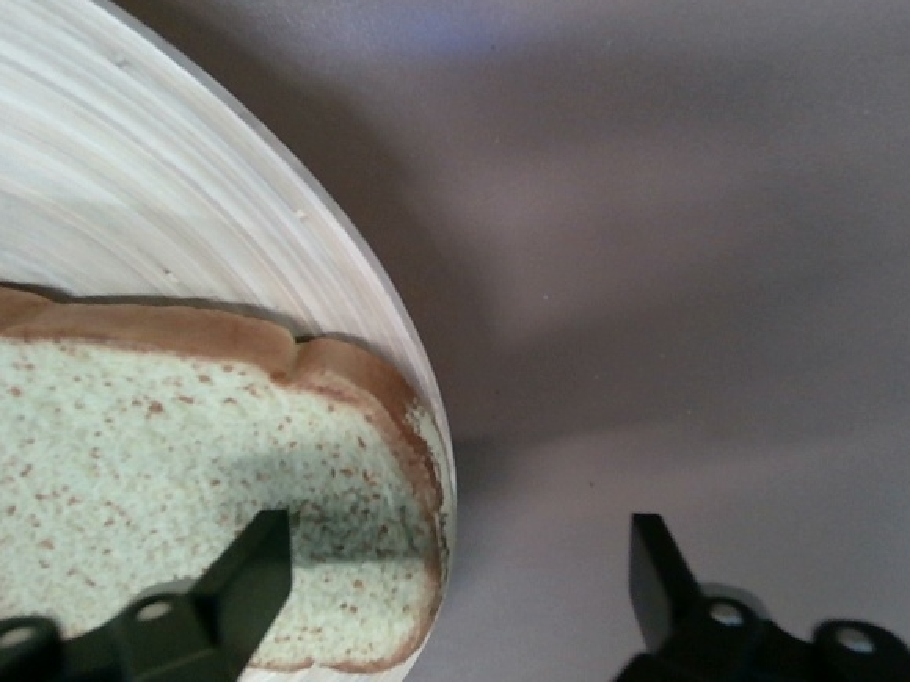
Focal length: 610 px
**Question:** What lateral and vertical jog brings the TCP onto the line toward the plate near <148, 188>?
Options: right by 71 mm, down by 89 mm | right by 71 mm, up by 89 mm | left by 71 mm, down by 89 mm | left by 71 mm, up by 89 mm
**Answer:** left by 71 mm, up by 89 mm

**Question:** In the gripper's own coordinates, how far up or down is the bread near <159, 424> from its approach axis?
Options: down by 34 mm | up by 34 mm
**Answer:** up by 34 mm

**Question:** So is the bread near <159, 424> left of the fingers, or right of them?
Options: left | right
**Answer:** left

